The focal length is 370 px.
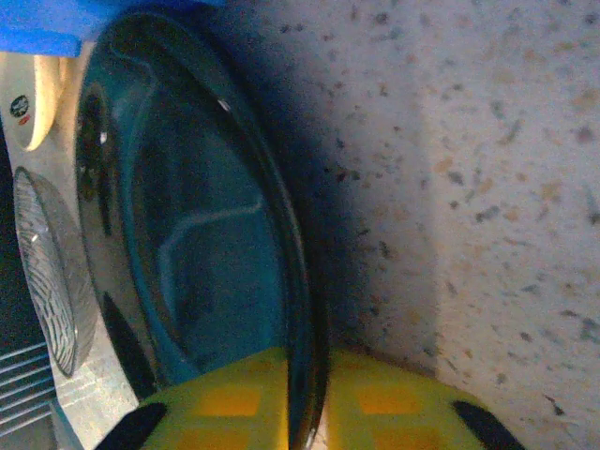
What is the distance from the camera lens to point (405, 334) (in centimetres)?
7.8

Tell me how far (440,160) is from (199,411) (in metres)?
0.061

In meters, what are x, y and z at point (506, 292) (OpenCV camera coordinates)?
(0.035, 0.011, 0.062)

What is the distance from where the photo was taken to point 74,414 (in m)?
0.404

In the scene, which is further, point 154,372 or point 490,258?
point 154,372

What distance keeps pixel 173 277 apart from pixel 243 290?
0.041m

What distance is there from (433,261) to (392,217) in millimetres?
12

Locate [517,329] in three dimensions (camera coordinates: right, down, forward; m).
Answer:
(0.037, 0.017, 0.062)

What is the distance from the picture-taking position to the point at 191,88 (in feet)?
0.318

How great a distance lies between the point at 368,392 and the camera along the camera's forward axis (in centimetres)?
7.0

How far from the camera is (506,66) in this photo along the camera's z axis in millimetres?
56

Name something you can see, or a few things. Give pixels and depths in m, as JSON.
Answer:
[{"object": "black plate", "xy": [187, 233], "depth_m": 0.123}]

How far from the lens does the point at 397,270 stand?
0.076 meters

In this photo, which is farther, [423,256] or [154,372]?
[154,372]

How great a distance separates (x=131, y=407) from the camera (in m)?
0.236

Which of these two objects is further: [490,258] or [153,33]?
[153,33]

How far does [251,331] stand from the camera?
10.8cm

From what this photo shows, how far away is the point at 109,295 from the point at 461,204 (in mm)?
161
